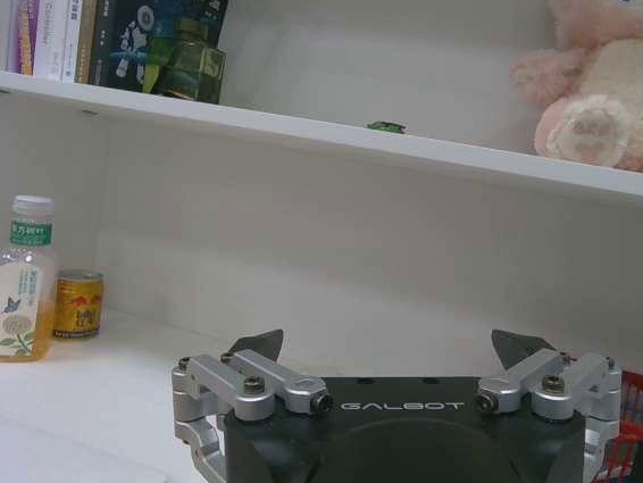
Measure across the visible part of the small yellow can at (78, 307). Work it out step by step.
Physical size ≈ 9.5 cm
Edges: (77, 338), (81, 271)
Size in the image = √((81 − 77)² + (338 − 271)²) = 67 px
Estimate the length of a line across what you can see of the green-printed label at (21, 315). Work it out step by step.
Physical size ≈ 11.9 cm
Edges: (21, 261), (21, 356)
Size in the image = 356 − 261 = 95 px
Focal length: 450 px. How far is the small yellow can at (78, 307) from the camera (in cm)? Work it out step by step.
Depth = focal length × physical size / size in the image = 450 × 9.5 / 67 = 63.8 cm
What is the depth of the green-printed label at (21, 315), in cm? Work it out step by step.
Depth = focal length × physical size / size in the image = 450 × 11.9 / 95 = 56.4 cm
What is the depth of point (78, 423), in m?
0.461
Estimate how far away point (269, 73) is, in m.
0.683
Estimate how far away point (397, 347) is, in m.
0.669
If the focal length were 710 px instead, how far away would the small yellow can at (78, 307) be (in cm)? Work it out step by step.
Depth = focal length × physical size / size in the image = 710 × 9.5 / 67 = 100.7 cm
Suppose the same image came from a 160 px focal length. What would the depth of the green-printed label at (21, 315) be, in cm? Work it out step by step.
Depth = focal length × physical size / size in the image = 160 × 11.9 / 95 = 20.0 cm
